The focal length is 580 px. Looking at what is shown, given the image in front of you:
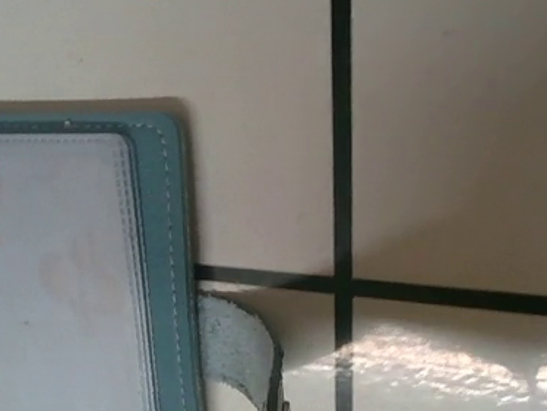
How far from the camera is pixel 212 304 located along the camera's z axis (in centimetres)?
13.0

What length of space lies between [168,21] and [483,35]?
0.201 ft

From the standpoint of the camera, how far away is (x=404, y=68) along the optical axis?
0.347ft

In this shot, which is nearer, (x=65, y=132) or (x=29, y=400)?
(x=65, y=132)

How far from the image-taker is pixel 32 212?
0.432 ft

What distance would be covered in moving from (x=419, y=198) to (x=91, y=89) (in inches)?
3.00

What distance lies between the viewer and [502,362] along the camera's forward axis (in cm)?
11.0

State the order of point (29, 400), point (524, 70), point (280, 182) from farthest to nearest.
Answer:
1. point (29, 400)
2. point (280, 182)
3. point (524, 70)

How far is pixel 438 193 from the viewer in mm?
108

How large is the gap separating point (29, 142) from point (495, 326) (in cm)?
10.5

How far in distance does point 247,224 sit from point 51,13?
6.5cm

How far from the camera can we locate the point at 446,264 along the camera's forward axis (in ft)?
0.360

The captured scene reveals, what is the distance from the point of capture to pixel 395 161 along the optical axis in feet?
0.360

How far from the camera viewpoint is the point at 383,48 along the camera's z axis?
10.6cm

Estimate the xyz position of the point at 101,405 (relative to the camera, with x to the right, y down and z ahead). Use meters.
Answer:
(-0.043, 0.050, 0.139)

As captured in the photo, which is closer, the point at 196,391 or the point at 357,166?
the point at 357,166

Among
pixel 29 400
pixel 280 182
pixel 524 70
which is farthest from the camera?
pixel 29 400

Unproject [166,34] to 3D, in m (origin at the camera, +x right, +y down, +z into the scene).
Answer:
(-0.022, -0.035, 0.122)

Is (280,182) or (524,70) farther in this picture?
(280,182)

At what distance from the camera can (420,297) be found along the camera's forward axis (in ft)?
0.372

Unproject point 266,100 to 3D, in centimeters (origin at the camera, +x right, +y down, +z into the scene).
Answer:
(-0.1, -2.1, 11.7)

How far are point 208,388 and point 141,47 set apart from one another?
80mm

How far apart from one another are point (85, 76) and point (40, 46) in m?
0.014
